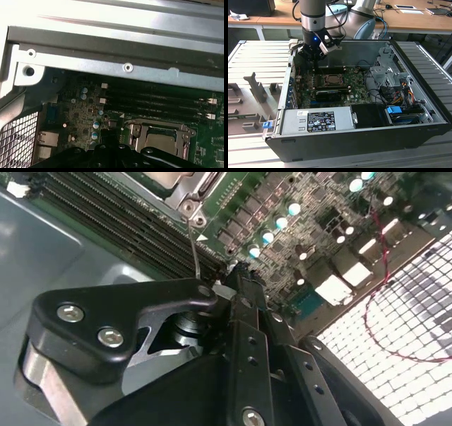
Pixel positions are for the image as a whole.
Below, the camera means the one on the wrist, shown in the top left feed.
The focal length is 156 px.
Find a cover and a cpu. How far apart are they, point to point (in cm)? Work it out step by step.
Cover: pixel (135, 131), depth: about 21.5 cm
Cpu: pixel (160, 141), depth: about 21.2 cm
Difference across the image: about 3.8 cm
Depth difference = 21.5 - 21.2 = 0.3 cm
Straight-line distance = sqrt(difference across the image^2 + depth difference^2) = sqrt(3.8^2 + 0.3^2) = 3.8 cm
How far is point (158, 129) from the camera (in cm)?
21.8
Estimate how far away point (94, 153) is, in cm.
10.1
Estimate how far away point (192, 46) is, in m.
0.250
